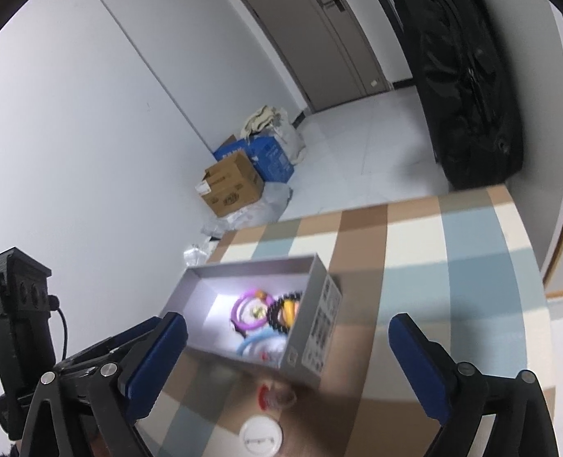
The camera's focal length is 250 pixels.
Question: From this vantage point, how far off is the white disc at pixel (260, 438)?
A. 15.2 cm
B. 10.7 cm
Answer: A. 15.2 cm

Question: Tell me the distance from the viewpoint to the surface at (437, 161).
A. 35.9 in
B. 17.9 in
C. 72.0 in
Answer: A. 35.9 in

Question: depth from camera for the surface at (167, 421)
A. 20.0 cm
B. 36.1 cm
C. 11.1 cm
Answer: A. 20.0 cm

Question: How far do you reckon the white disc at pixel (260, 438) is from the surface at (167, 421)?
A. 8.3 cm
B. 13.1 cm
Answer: B. 13.1 cm

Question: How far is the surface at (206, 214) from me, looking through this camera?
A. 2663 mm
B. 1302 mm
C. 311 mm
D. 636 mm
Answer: B. 1302 mm

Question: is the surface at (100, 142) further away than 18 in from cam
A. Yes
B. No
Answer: A. Yes

